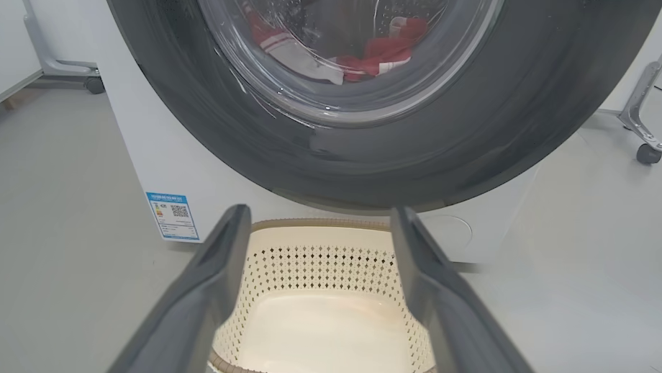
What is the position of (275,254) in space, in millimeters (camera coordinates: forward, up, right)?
(538, -105, -85)

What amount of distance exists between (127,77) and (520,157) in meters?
0.455

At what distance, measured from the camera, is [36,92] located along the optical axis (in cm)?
113.2

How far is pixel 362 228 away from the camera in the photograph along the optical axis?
52.0cm

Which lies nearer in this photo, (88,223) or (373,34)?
(373,34)

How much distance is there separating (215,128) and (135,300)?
0.343m

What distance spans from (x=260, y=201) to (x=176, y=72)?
8.94 inches

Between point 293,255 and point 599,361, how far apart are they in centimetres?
49.3

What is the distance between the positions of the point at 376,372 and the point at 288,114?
370 mm

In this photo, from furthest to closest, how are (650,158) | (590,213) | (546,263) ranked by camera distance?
(650,158)
(590,213)
(546,263)

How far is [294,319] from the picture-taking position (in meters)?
0.552

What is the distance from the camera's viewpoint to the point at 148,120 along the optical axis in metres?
0.469

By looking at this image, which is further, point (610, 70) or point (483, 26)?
point (483, 26)

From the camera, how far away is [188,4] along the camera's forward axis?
377 millimetres

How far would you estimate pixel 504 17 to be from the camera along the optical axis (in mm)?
336

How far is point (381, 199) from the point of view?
37.7 cm

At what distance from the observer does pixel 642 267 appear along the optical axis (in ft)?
2.230

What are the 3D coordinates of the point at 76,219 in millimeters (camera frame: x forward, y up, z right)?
(696, -69, -515)

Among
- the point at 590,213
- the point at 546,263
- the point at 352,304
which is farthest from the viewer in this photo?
the point at 590,213

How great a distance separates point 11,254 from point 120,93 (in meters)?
0.434

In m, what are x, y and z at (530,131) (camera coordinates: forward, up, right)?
(0.300, 0.047, 0.172)

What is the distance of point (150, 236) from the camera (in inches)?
26.51

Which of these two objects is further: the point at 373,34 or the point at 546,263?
the point at 546,263
